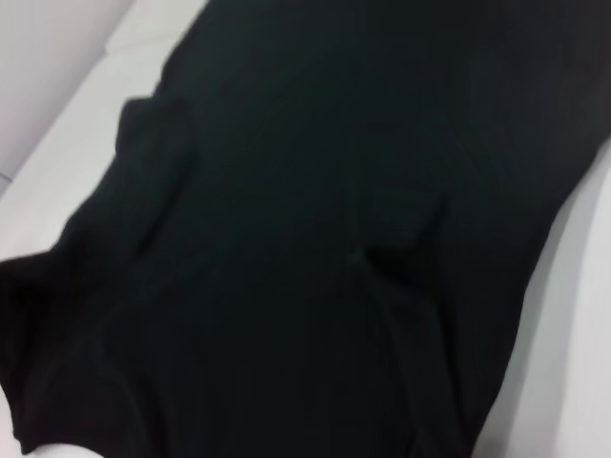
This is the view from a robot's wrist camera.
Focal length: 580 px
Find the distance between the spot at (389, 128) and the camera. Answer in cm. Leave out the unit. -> 35.5
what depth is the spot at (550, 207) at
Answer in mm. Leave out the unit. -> 265
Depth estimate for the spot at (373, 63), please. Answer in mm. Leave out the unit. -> 403
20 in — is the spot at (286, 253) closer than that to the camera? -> yes
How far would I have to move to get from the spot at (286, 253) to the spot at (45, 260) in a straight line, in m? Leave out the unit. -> 0.282
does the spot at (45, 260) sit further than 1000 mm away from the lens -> no
